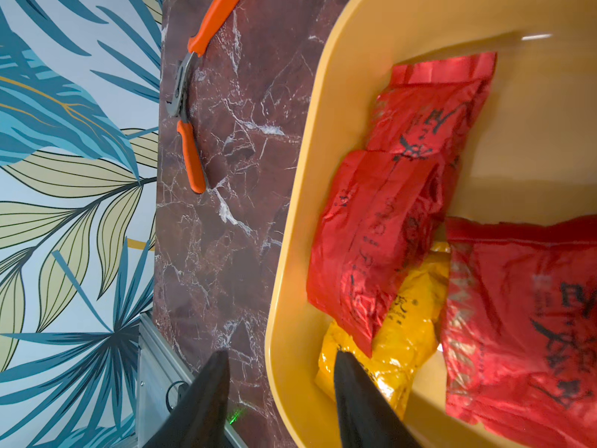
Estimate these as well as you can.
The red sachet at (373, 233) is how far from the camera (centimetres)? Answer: 12.8 cm
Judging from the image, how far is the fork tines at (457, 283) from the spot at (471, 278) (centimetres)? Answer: no fork tines visible
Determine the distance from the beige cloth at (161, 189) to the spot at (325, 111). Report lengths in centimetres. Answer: not in this picture
